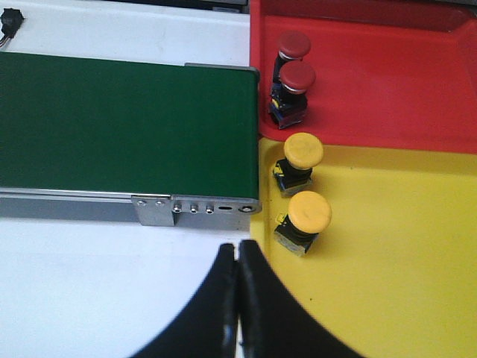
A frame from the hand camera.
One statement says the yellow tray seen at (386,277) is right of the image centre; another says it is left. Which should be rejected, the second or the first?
the second
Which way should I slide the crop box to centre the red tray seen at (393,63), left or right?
right
